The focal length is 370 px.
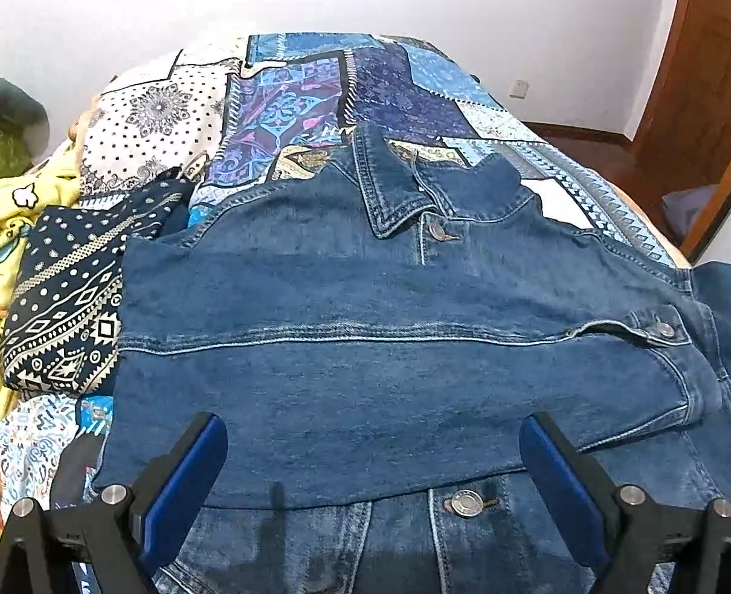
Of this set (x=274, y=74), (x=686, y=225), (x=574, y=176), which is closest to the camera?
(x=574, y=176)

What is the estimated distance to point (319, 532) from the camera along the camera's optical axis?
150 mm

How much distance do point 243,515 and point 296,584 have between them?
47mm

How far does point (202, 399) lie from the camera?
200 millimetres

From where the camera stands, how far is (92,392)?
9.60 inches

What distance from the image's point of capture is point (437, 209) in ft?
0.98

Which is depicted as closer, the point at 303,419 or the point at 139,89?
the point at 303,419

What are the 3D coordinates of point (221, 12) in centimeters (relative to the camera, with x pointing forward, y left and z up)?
(97.9, 52.6, 104.0)

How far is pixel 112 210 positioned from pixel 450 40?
1459 millimetres

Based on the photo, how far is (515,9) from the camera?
3.733 ft

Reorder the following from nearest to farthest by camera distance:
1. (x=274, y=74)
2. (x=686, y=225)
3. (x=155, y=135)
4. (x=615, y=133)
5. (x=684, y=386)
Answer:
(x=684, y=386) < (x=155, y=135) < (x=274, y=74) < (x=686, y=225) < (x=615, y=133)

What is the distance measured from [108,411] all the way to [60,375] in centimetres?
5.8

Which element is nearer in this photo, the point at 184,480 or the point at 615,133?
the point at 184,480

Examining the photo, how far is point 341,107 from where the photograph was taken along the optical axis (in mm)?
448

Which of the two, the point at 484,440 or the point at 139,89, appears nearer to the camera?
the point at 484,440

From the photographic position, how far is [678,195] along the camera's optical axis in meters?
1.16

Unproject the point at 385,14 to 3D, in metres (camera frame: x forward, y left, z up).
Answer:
(1.131, -0.071, 1.093)

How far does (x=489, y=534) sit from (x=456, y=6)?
1.65 metres

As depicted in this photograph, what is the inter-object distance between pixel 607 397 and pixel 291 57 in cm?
67.1

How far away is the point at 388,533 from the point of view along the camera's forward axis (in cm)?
14.7

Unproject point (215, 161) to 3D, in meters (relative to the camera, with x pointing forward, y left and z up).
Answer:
(0.447, 0.201, 0.183)

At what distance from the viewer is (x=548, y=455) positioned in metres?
0.08

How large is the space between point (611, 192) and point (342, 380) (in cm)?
40.9
